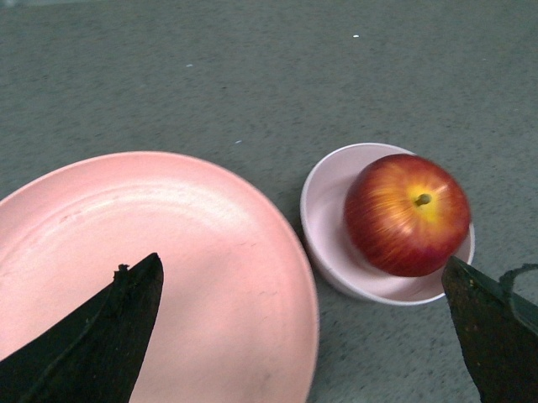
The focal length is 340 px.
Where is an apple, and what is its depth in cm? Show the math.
Location: (406, 209)
Edges: (367, 260), (443, 170)
Apparent span = sqrt((443 - 367)^2 + (260 - 170)^2) = 118 px
Physical span: about 7.3 cm
Distance = focal length * physical span / apparent span = 340 * 7.3 / 118 = 21.0 cm
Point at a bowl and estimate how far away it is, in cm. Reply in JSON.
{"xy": [320, 218], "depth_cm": 25.1}
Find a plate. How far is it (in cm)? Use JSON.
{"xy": [234, 337], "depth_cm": 21.2}
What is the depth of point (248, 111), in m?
0.32
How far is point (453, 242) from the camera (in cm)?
19.3
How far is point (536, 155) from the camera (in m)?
0.34
